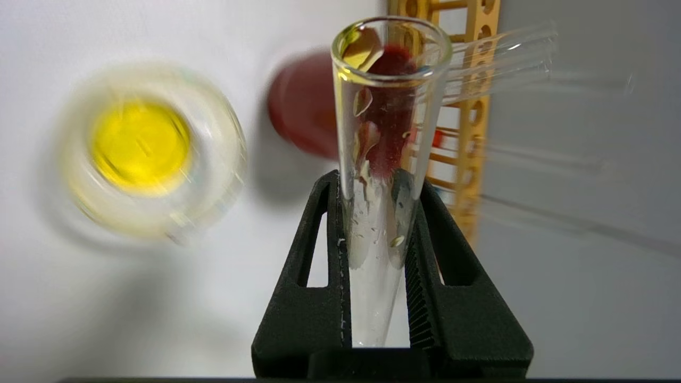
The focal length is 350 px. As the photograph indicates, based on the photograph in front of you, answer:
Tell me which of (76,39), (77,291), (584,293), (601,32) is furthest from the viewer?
(584,293)

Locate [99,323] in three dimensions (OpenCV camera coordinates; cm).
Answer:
(-15.0, 7.9, 21.2)

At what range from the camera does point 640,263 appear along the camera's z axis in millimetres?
415

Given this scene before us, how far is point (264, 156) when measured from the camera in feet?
0.866

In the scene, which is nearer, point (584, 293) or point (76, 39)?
point (76, 39)

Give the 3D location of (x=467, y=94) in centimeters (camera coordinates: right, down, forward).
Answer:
(10.0, -8.2, 28.0)

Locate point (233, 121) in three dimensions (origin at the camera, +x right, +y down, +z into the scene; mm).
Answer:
(-75, -51, 237)

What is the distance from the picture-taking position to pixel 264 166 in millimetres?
266

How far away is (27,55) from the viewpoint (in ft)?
0.519

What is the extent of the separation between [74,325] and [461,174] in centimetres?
30.1

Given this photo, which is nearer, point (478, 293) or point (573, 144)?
point (478, 293)

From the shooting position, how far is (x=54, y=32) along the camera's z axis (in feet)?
0.534

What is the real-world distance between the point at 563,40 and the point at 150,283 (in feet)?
1.610

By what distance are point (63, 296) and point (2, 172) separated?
75 mm

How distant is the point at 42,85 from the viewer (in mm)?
164

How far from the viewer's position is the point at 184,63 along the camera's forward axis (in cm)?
20.6

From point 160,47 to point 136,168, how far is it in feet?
0.235

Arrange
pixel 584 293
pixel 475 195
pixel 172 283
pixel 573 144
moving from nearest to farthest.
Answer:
1. pixel 172 283
2. pixel 475 195
3. pixel 573 144
4. pixel 584 293

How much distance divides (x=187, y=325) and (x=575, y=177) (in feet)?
1.531

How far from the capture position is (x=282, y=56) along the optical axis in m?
0.252

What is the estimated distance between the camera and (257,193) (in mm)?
268

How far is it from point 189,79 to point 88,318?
15.7 centimetres

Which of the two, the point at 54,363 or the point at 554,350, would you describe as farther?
the point at 554,350
